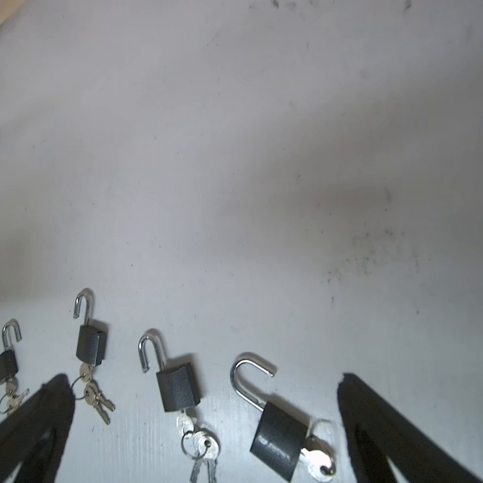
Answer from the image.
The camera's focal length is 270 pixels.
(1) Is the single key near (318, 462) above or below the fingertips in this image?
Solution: below
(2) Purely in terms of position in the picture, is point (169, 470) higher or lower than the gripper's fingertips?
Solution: lower
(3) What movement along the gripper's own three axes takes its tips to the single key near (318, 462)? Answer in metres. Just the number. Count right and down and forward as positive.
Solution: (0.071, 0.106, 0.028)
